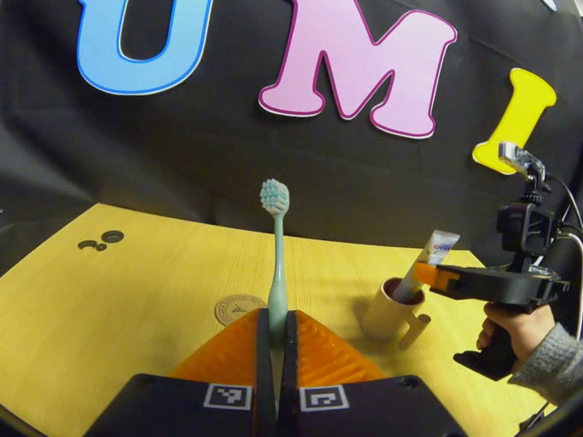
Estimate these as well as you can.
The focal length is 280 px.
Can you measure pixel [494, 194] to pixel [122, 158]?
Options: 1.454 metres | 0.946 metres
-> 0.946 metres
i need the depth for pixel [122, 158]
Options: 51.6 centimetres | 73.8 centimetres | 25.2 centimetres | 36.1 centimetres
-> 51.6 centimetres
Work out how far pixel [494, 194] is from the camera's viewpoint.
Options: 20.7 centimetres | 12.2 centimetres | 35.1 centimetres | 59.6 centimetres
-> 59.6 centimetres
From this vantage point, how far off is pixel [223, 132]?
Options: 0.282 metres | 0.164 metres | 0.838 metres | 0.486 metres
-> 0.486 metres
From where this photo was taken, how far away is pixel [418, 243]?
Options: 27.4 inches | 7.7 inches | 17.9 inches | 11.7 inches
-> 27.4 inches
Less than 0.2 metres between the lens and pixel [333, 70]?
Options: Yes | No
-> No
